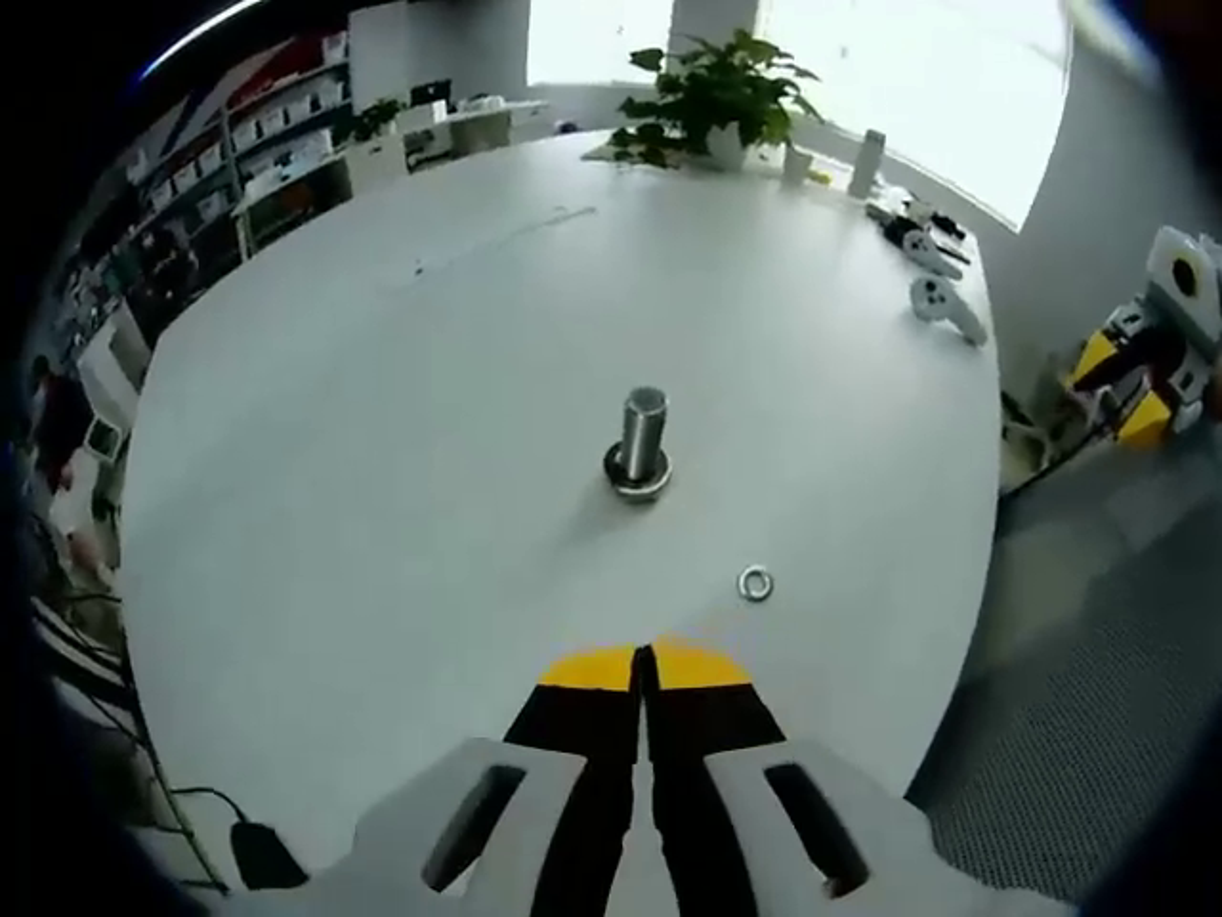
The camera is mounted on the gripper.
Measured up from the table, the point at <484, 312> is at 0 mm.
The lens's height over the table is 197 mm.
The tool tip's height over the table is 66 mm.
